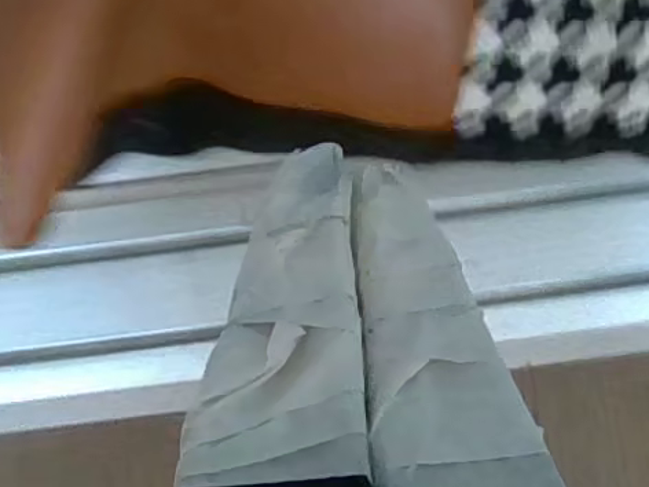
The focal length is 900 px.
Q: Is distance camera to point (557, 252) smaller than 20 centimeters? Answer yes or no.
A: no
Q: Depth difference? the door track @ (609, 235) vs. point (426, 143).
A: about 8.0 centimeters
Q: Need to know if point (13, 157) is further from the camera than point (8, 381). Answer yes or no.
A: no
Q: Could you estimate how far point (365, 22) is from the camera?
A: about 28.9 centimeters
